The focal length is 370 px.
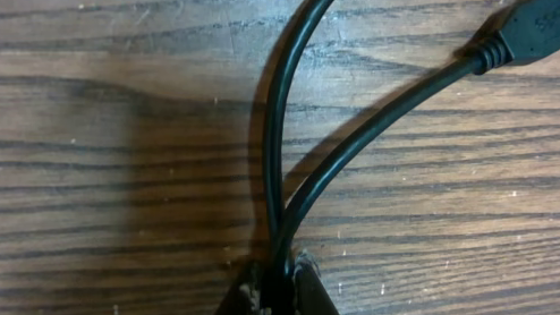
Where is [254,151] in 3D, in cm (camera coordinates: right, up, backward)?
(-0.6, 0.2, -9.5)

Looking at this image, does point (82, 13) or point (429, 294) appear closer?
point (82, 13)

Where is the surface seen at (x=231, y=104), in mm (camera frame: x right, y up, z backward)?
(-12, 13, -93)

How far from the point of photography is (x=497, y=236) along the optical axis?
110mm

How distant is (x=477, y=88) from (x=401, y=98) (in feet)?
0.082

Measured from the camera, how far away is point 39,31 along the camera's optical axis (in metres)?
0.085

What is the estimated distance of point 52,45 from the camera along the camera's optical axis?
86 millimetres

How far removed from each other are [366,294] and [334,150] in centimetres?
4.3

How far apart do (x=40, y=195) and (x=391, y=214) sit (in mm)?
91

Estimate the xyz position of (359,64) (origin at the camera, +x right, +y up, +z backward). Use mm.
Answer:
(21, 25, -97)

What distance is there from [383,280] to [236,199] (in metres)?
0.049

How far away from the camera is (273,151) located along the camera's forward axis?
94mm

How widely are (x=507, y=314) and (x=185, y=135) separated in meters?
0.111

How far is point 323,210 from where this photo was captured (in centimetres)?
10.1

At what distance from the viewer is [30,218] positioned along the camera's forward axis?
0.089 metres

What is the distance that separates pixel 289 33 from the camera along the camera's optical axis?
9.3cm

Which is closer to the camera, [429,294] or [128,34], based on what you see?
[128,34]

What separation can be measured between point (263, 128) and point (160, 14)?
37 mm

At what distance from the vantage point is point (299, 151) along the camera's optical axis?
3.84 inches

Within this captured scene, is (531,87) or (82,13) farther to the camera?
(531,87)

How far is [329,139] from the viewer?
98 mm
